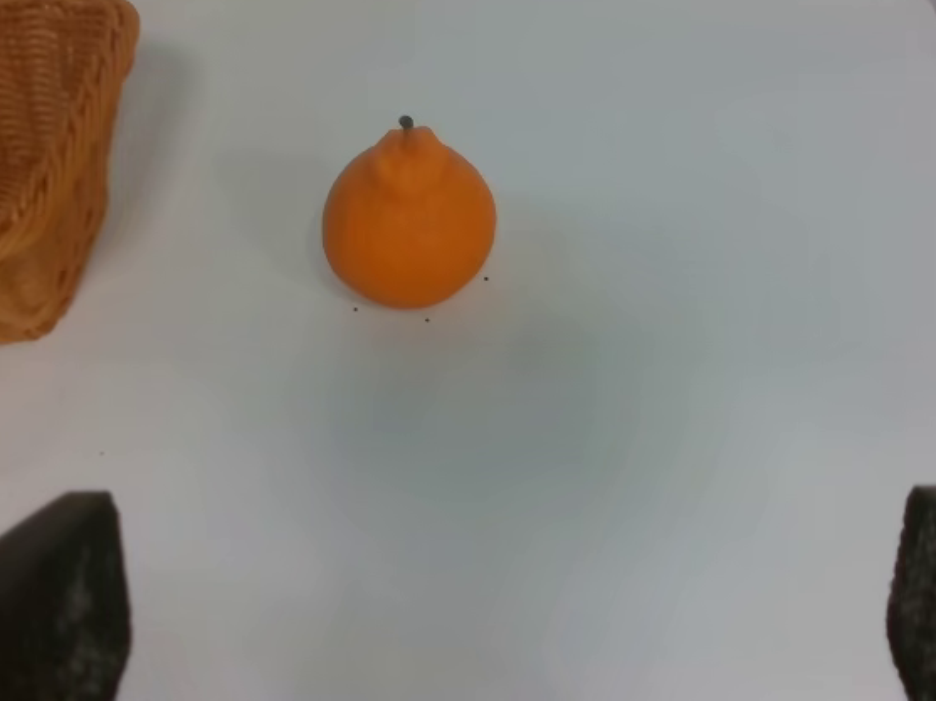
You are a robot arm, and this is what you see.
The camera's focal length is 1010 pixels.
How far apart sideways are the gripper tips and the orange near (410, 219), and in what direction, in mm? No need to be exact. Answer in a sentence.
Answer: Relative to the jaws, the side-to-side position of the orange near (410, 219) is 31 millimeters left.
Estimate the distance between the camera and the orange near (410, 219). Report lengths in mm. No need to be exact. Answer in a sentence.
Answer: The photo places the orange near (410, 219) at a depth of 450 millimeters.
